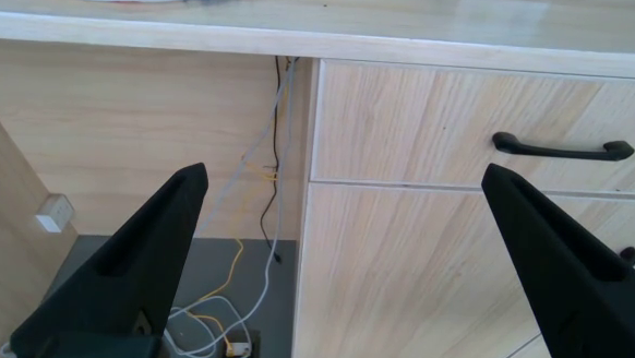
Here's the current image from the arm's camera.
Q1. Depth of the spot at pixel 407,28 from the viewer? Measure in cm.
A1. 26.9 cm

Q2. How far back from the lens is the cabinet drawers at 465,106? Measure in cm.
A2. 28.4 cm

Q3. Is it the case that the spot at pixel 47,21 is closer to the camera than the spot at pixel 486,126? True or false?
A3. true

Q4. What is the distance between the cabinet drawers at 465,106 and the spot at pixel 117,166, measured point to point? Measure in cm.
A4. 99.7 cm

